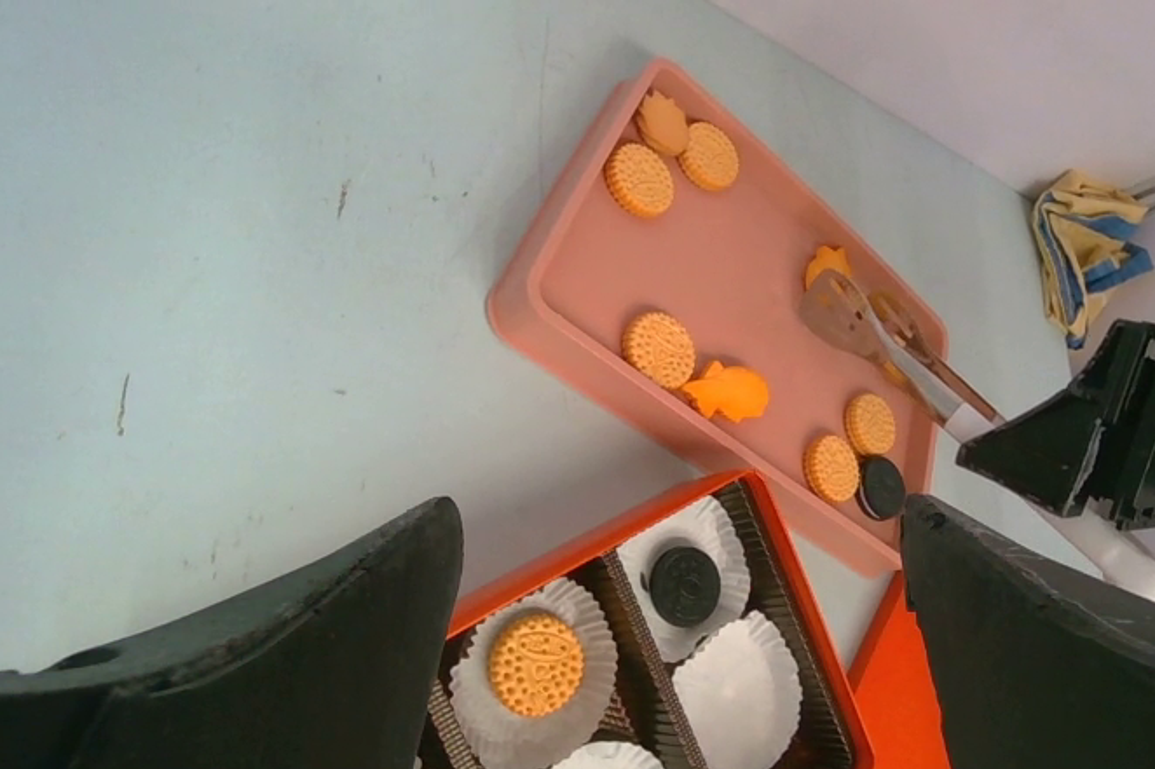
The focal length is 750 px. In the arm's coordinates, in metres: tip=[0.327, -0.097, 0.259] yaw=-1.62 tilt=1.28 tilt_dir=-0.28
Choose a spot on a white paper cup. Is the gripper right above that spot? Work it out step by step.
White paper cup: pixel (517, 741)
Going straight down, the gripper lands at: (346, 597)
Error right in the image ≈ 0.084 m
Error up in the image ≈ -0.064 m
Image right, in the arm's axes = (cos(yaw), sin(yaw)) = (cos(-1.62), sin(-1.62)) = (-0.049, -0.999)
Image up, in the arm's axes = (-sin(yaw), cos(yaw)) = (0.999, -0.049)
Move = error right × image right + error up × image up = 0.084 × (-0.049, -0.999) + (-0.064) × (0.999, -0.049) = (-0.068, -0.081) m
Target = tip + move = (0.327, -0.097) + (-0.068, -0.081) = (0.259, -0.178) m
Distance to move = √((-0.068)² + (-0.081)²) = 0.106 m
Lined up (within 0.02 m)? 0.106 ≥ 0.02, so no
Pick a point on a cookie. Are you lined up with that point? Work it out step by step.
Cookie: pixel (538, 661)
Going straight down, the gripper lands at: (346, 597)
Error right in the image ≈ 0.088 m
Error up in the image ≈ -0.027 m
Image right, in the arm's axes = (cos(yaw), sin(yaw)) = (cos(-1.62), sin(-1.62)) = (-0.049, -0.999)
Image up, in the arm's axes = (-sin(yaw), cos(yaw)) = (0.999, -0.049)
Move = error right × image right + error up × image up = 0.088 × (-0.049, -0.999) + (-0.027) × (0.999, -0.049) = (-0.031, -0.087) m
Target = tip + move = (0.327, -0.097) + (-0.031, -0.087) = (0.296, -0.184) m
Distance to move = √((-0.031)² + (-0.087)²) = 0.092 m
Lined up (within 0.02 m)? 0.092 ≥ 0.02, so no
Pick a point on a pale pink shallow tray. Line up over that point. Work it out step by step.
Pale pink shallow tray: pixel (707, 262)
Going straight down, the gripper lands at: (346, 597)
Error right in the image ≈ 0.194 m
Error up in the image ≈ 0.229 m
Image right, in the arm's axes = (cos(yaw), sin(yaw)) = (cos(-1.62), sin(-1.62)) = (-0.049, -0.999)
Image up, in the arm's axes = (-sin(yaw), cos(yaw)) = (0.999, -0.049)
Move = error right × image right + error up × image up = 0.194 × (-0.049, -0.999) + 0.229 × (0.999, -0.049) = (0.219, -0.205) m
Target = tip + move = (0.327, -0.097) + (0.219, -0.205) = (0.546, -0.302) m
Distance to move = √(0.219² + (-0.205)²) = 0.300 m
Lined up to begin with (within 0.02 m)? 0.300 ≥ 0.02, so no
